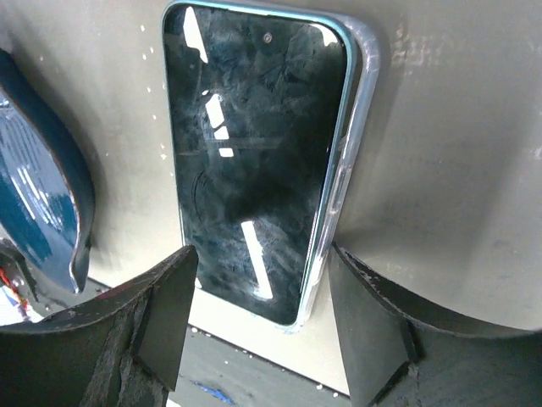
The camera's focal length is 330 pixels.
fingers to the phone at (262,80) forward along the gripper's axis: 0.027 metres
